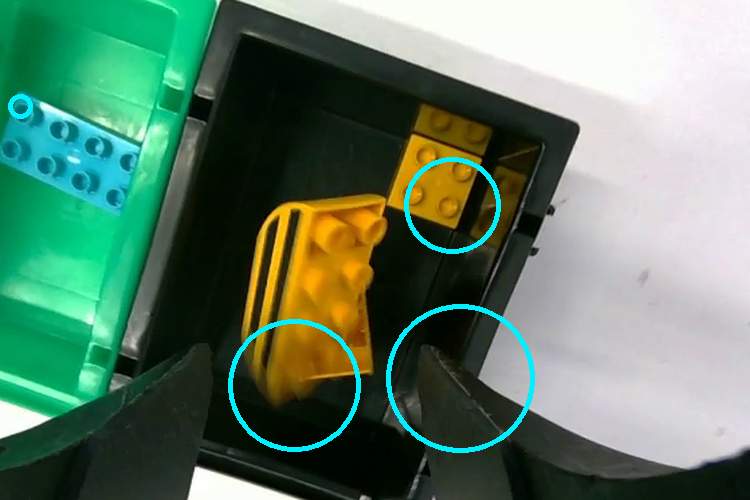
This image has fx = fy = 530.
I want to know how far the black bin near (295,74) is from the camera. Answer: ~186 mm
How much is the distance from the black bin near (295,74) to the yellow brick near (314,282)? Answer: ~75 mm
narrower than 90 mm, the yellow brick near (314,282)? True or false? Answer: true
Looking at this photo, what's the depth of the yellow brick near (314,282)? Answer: ~200 mm
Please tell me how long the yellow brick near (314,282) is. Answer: ~80 mm
